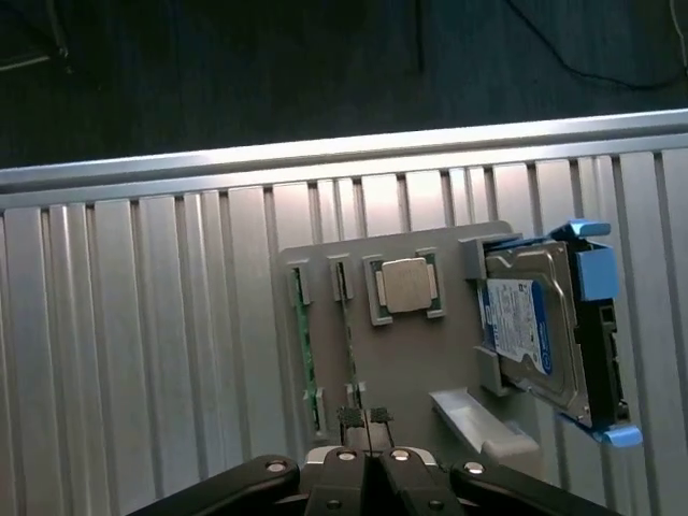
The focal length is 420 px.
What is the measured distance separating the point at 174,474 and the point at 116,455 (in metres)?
0.054

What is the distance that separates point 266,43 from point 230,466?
122.5 centimetres

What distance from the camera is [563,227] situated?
0.758 feet

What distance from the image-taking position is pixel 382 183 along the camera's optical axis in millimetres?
382

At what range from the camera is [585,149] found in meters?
0.387

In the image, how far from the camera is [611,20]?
1.312 metres

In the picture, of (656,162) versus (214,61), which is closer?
(656,162)

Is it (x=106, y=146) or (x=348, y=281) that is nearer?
(x=348, y=281)

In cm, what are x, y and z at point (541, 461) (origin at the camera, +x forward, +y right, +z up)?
(23.3, 11.0, -11.0)

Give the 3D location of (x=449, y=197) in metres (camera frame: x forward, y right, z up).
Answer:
(0.386, 0.097, 0.060)

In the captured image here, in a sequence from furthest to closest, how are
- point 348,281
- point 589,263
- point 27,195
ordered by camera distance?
point 27,195 → point 348,281 → point 589,263

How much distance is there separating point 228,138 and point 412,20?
66.2cm

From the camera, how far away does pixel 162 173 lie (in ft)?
1.235

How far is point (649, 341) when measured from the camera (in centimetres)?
38.4

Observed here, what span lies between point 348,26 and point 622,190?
1.118 meters

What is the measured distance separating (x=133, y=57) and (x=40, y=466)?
1.228m

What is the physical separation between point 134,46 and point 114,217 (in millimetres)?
1133

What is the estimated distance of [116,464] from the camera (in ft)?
1.201

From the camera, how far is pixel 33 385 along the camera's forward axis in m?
0.366

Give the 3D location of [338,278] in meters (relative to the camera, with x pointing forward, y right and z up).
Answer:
(0.346, -0.004, -0.013)

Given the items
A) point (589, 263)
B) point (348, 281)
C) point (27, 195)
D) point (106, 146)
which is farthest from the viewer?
point (106, 146)

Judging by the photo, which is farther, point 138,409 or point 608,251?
point 138,409

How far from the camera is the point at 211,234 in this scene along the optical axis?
376 mm
